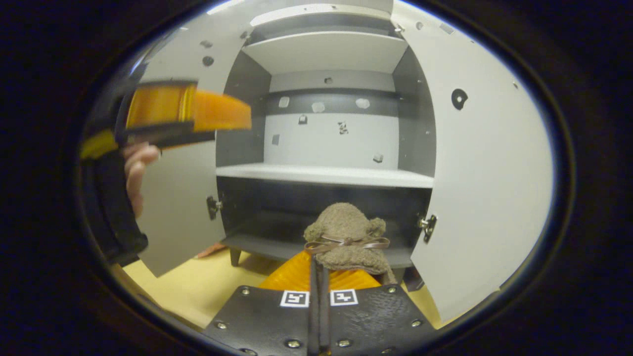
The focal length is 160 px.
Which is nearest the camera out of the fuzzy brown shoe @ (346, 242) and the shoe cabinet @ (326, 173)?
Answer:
That's the fuzzy brown shoe.
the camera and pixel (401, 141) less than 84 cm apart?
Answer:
yes
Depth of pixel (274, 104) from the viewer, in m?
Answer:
Depth: 0.523 m.
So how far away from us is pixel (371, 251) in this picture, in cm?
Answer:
The camera is 11.4 cm from pixel (371, 251).
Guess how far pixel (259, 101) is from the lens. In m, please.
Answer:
Roughly 0.464 m.
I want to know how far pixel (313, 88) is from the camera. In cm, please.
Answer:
Around 49.4 cm.
